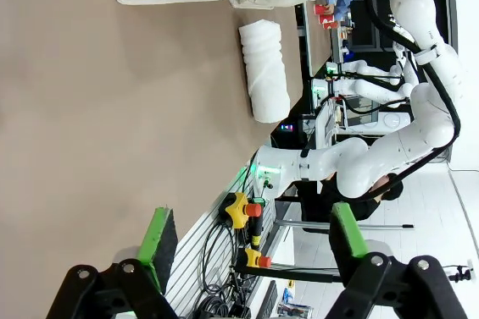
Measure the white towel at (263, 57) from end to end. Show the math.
Real size: about 20.8 cm
Opposite edges: (258, 21), (272, 123)
Size in the image = sqrt((272 - 258)^2 + (123 - 21)^2) = 103 px
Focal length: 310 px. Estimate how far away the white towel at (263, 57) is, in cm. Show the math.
Distance = focal length * real size / size in the image = 310 * 20.8 / 103 = 62.6 cm
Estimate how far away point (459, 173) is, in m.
3.544
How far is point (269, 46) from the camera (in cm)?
58.3
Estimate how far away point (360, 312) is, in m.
0.077
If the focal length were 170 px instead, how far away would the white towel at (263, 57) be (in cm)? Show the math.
Distance = focal length * real size / size in the image = 170 * 20.8 / 103 = 34.3 cm
